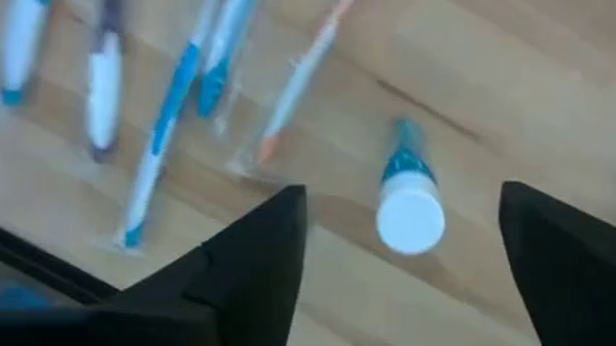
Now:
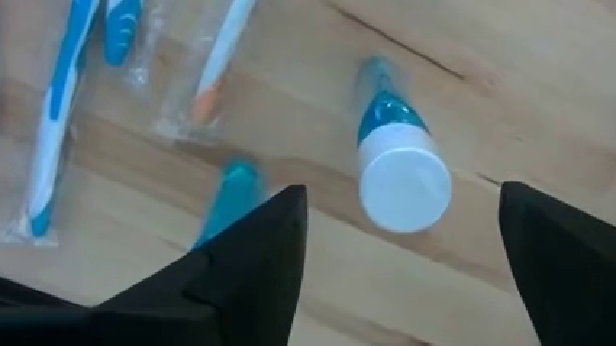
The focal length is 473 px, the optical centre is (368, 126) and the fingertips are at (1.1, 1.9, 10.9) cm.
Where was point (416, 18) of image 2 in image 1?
[438, 89]
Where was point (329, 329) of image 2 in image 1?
out of view
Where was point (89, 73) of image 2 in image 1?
[184, 121]
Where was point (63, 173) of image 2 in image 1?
[155, 198]
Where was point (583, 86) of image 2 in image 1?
[579, 150]
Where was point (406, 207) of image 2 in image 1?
[408, 232]
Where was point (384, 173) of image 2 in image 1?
[393, 205]
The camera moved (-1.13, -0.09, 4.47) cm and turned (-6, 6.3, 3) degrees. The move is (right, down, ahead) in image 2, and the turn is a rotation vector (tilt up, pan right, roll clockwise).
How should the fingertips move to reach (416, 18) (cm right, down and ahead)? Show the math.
Match in image 1: (438, 89)
Lens distortion: small
Without the rotation = (438, 89) rotated by (6, -6.3, -3) degrees = (383, 37)
Shift in x = 383 - 416 = -33 px
Pixels from centre = 383 - 368 = 15 px
Depth = (focal length * move right - pixels from centre * move ahead) / shift = (473 * (-1.13) - 15 * 4.47) / (-33) = (-534.49 - 67.05) / (-33) = -601.54 / (-33) = 18.2 cm
Right of the camera = (x - centre x) * depth / focal length = (416 - 368) * 18.2 / 473 = 1.8 cm
Down from the camera = (y - centre y) * depth / focal length = (18 - 126) * 18.2 / 473 = -4.2 cm
Offset = (right, down, depth) - fingertips = (1.8, -4.2, 18.2) - (1.1, 1.9, 10.9) = (0.7, -6.1, 7.3) cm
Between the fingers? no
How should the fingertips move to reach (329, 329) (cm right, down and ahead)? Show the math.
Match in image 1: out of view, so can't triangulate
Depth: about 23.4 cm
Right of the camera = (x - centre x) * depth / focal length = (329 - 368) * 23.4 / 473 = -1.9 cm
Down from the camera = (y - centre y) * depth / focal length = (329 - 126) * 23.4 / 473 = 10.0 cm
Offset = (right, down, depth) - fingertips = (-1.9, 10.0, 23.4) - (1.1, 1.9, 10.9) = (-3.0, 8.1, 12.5) cm
Between the fingers? no
